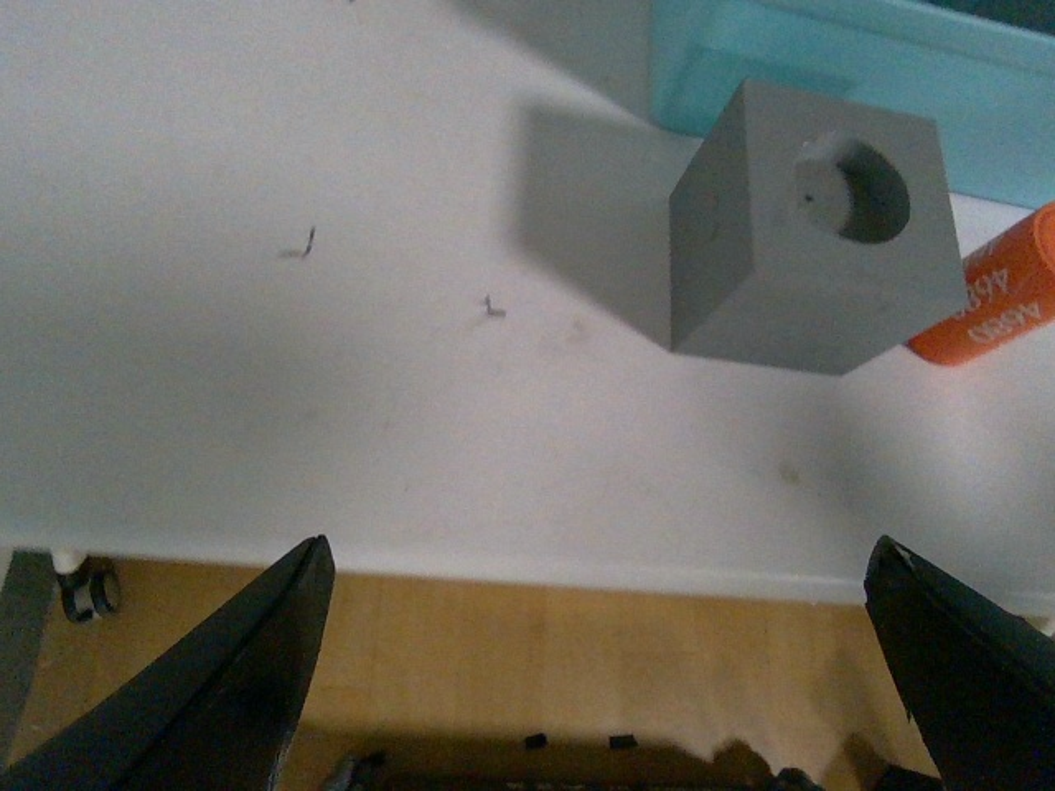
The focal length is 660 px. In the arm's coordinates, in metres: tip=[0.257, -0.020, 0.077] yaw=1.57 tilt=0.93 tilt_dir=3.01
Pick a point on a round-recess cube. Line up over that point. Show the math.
Round-recess cube: at (816, 228)
Spot straight below the gripper: (462, 622)
Error right in the image ≈ 0.117 m
Error up in the image ≈ 0.140 m
Image right, in the arm's axes = (cos(yaw), sin(yaw)) = (cos(1.57), sin(1.57)) = (0.001, 1.000)
Image up, in the arm's axes = (-sin(yaw), cos(yaw)) = (-1.000, 0.001)
Move = error right × image right + error up × image up = 0.117 × (0.001, 1.000) + 0.140 × (-1.000, 0.001) = (-0.140, 0.117) m
Target = tip + move = (0.257, -0.020) + (-0.140, 0.117) = (0.117, 0.097) m
Distance to move = √((-0.140)² + 0.117²) = 0.182 m
Lined up already (within 0.02 m)? 0.182 ≥ 0.02, so no
